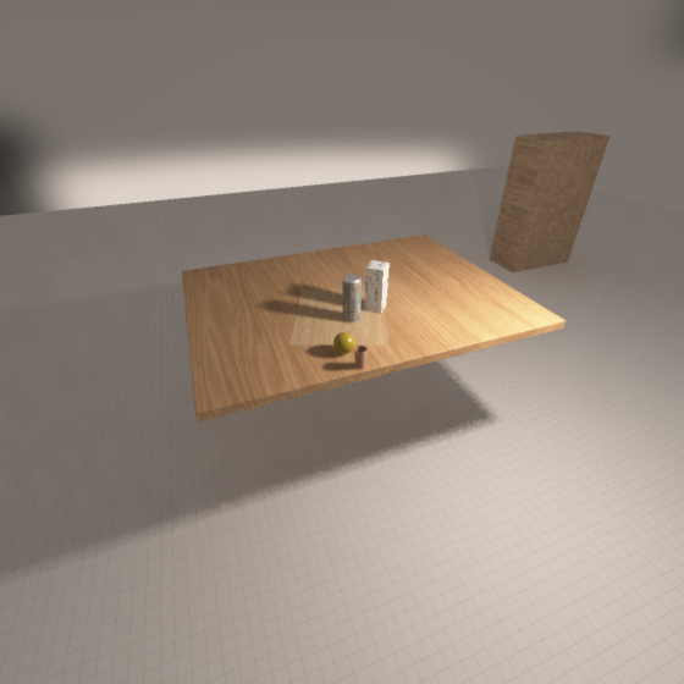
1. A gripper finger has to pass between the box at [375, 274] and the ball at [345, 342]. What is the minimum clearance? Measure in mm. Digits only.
193
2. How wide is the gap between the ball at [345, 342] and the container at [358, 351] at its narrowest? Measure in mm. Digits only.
29
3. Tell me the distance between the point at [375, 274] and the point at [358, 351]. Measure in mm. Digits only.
272
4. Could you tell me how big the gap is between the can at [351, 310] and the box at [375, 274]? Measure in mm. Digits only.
34
